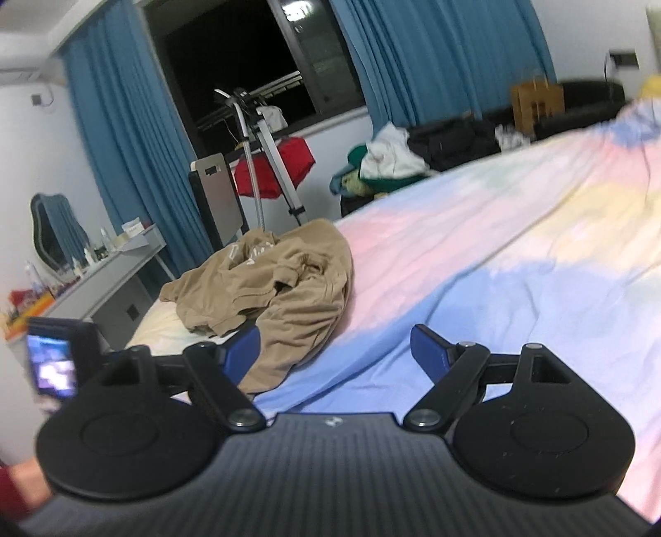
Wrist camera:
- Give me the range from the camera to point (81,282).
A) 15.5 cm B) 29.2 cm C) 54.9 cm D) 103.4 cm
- D
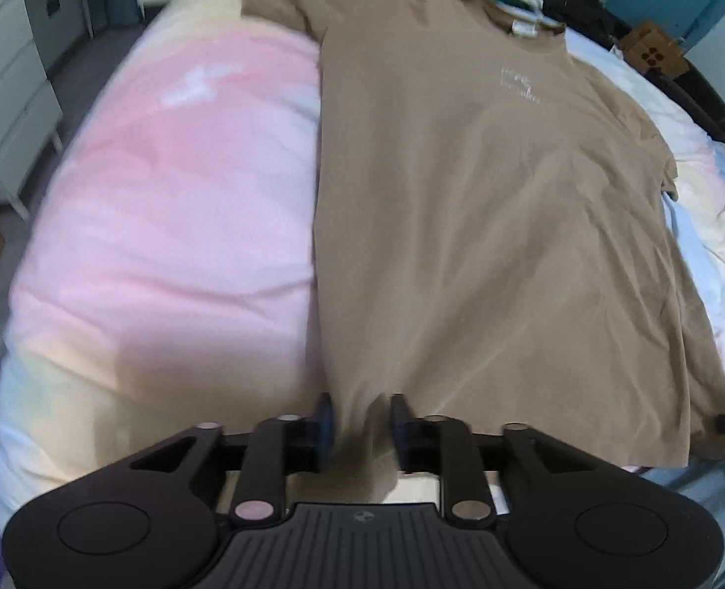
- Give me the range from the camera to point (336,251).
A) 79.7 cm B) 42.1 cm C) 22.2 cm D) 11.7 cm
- C
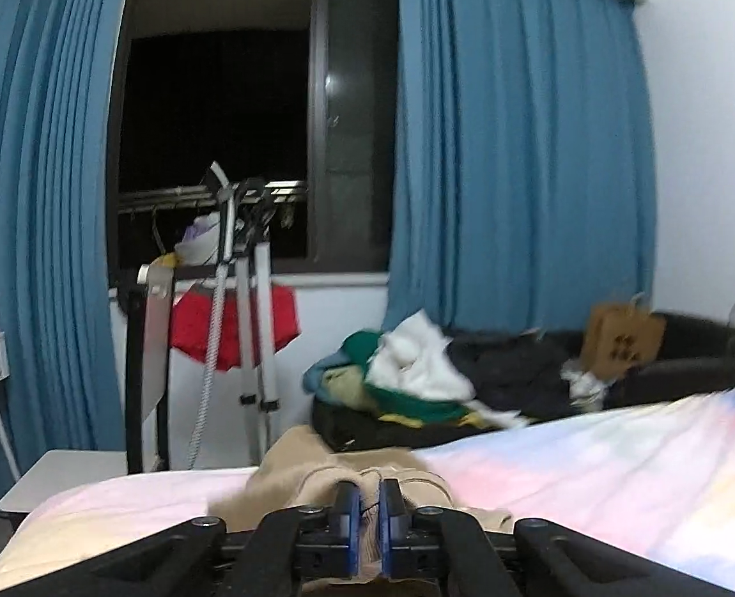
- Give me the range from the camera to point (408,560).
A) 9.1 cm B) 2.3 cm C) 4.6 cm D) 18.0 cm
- A
